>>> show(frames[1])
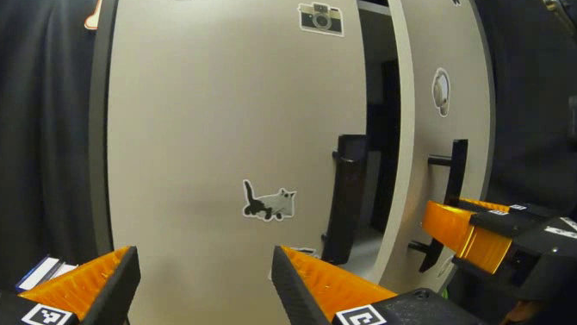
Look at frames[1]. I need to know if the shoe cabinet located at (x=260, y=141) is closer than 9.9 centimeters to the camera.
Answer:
nope
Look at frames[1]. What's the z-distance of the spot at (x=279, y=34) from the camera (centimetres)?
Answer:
roughly 23.3 centimeters
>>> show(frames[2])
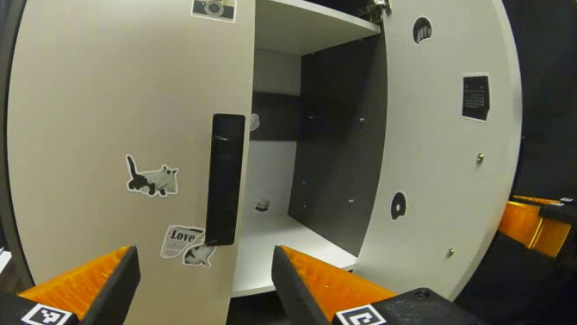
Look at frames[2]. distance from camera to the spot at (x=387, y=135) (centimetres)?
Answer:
roughly 42.9 centimeters
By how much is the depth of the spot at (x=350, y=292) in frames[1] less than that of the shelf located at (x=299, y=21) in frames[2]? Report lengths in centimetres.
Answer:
27.6 centimeters
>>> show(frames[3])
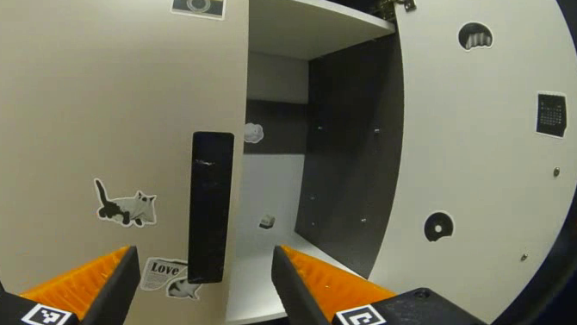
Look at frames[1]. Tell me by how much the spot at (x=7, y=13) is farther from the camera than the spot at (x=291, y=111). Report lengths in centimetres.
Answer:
roughly 12.2 centimeters
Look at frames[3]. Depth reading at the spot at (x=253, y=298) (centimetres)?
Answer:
roughly 38.8 centimeters
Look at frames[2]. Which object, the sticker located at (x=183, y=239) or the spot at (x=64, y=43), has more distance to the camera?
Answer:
the sticker located at (x=183, y=239)
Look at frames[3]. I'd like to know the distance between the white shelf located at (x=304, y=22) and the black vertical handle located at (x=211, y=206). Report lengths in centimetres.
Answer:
roughly 31.3 centimeters
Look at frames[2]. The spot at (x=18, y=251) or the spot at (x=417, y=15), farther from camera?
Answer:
the spot at (x=417, y=15)
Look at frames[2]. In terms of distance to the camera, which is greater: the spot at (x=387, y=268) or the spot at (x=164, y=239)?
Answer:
the spot at (x=387, y=268)
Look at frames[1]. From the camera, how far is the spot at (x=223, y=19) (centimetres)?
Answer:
roughly 21.4 centimeters
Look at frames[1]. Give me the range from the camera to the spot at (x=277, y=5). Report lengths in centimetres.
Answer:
roughly 22.8 centimeters
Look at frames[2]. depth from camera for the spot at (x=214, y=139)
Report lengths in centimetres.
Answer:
roughly 22.9 centimeters
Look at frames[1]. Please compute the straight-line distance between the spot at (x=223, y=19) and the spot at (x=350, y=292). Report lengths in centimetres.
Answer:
roughly 25.1 centimeters
